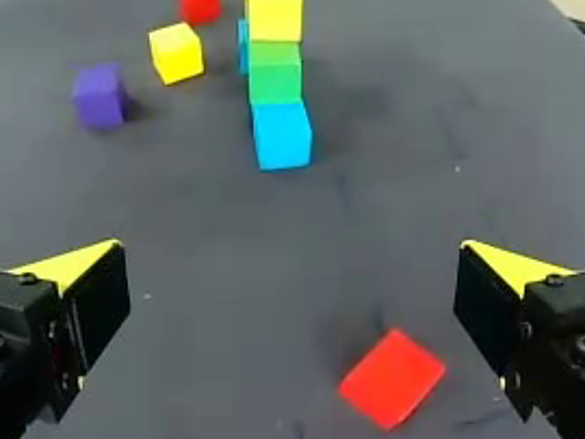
sensor-to-red cube located at [393, 379] distance ... 176 millimeters.
depth reading for the spot at [191, 435] ... 187 millimeters.
camera-to-spot at [154, 165] distance ... 274 millimeters.
the spot at [401, 161] depth value ... 282 millimeters.
estimated depth of the spot at [505, 104] ... 314 millimeters.
the red cube located at [393, 379] → the spot at [154, 165] length ... 186 millimeters.
the spot at [347, 141] observed depth ... 291 millimeters.
